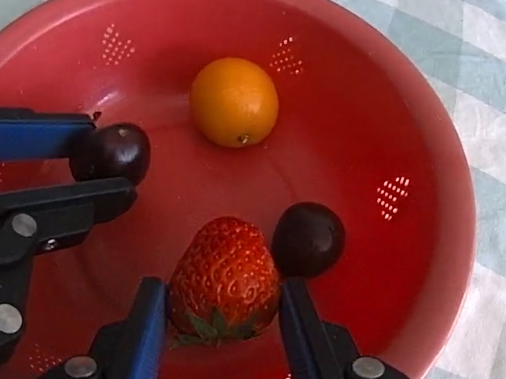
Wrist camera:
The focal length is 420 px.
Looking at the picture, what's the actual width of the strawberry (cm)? about 3.3 centimetres
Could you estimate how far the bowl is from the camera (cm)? about 11.5 centimetres
